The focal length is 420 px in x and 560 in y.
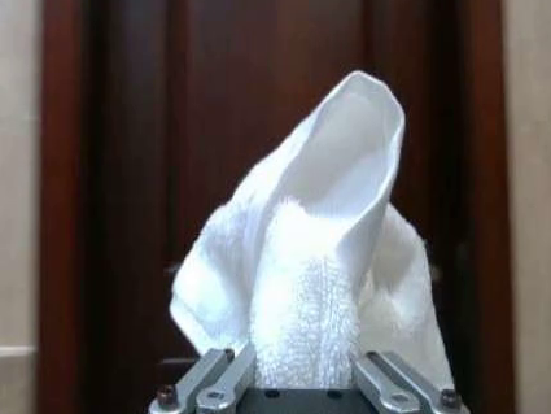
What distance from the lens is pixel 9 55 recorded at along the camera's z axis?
70.7 centimetres

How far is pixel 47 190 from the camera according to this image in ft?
2.208

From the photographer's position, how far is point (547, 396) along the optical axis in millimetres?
746

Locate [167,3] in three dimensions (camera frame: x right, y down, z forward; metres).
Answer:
(-0.208, -0.296, 0.816)

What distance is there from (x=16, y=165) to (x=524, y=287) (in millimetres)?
887

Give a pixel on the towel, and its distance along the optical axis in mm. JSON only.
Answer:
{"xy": [319, 262], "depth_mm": 193}

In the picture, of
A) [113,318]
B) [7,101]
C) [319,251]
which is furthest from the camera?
[113,318]

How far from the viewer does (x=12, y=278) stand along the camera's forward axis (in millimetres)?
687

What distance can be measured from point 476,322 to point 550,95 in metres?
0.341

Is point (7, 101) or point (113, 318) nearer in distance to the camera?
point (7, 101)

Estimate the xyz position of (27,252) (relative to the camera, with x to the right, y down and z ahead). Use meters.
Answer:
(-0.406, 0.056, 0.691)

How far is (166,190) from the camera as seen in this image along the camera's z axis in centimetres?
80.3

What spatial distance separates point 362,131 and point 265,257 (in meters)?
0.072

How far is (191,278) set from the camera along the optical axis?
0.257m

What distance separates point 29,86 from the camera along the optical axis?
0.707 metres

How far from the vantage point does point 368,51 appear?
2.771 feet

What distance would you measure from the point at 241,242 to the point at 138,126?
63.1cm

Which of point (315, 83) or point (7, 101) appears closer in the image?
point (7, 101)
